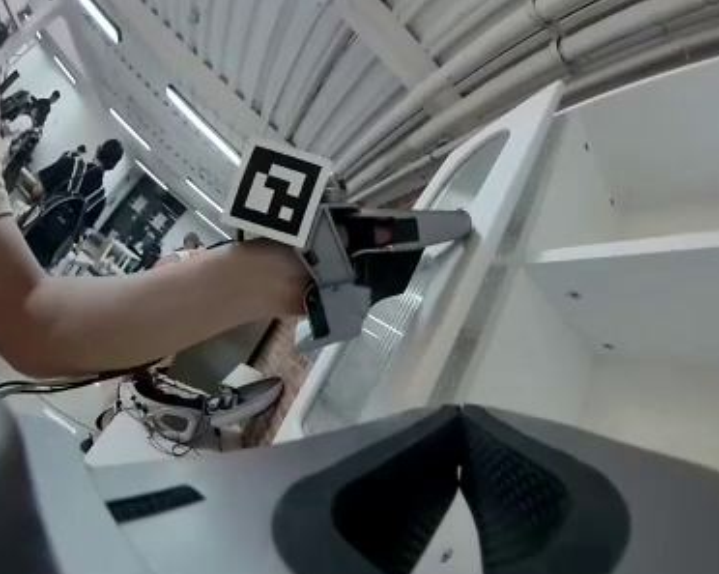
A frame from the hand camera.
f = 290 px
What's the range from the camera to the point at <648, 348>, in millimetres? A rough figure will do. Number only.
220

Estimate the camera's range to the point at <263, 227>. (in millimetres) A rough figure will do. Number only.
200

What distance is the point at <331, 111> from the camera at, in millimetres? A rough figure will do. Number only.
2146

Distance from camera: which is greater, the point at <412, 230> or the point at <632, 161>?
point at <632, 161>

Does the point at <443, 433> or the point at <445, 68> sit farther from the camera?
point at <445, 68>

